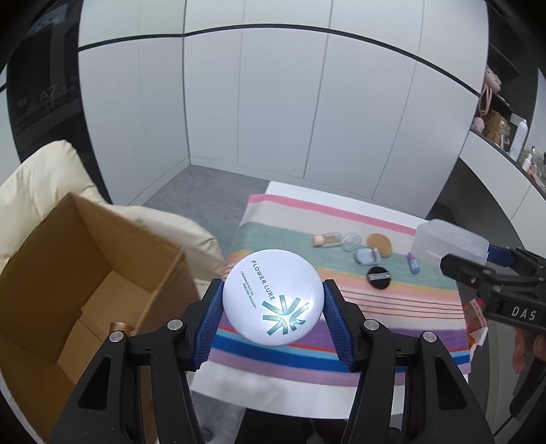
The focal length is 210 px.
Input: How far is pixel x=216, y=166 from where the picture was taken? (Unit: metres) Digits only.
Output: 1.479
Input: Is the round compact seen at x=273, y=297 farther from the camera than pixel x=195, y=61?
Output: no
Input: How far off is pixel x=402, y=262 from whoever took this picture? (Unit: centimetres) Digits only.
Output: 42.5
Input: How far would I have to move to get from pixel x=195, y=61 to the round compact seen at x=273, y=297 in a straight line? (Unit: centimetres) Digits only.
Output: 147.6
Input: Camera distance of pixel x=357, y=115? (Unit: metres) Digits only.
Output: 0.938
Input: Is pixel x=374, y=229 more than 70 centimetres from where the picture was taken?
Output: no
